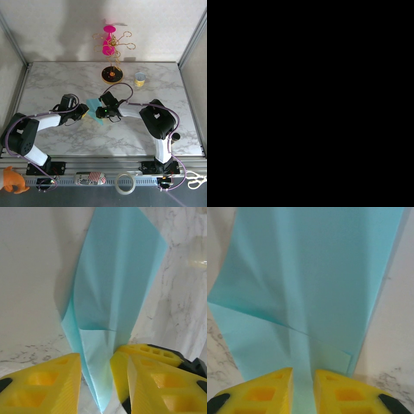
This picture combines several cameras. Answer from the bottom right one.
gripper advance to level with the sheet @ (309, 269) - 0.023 m
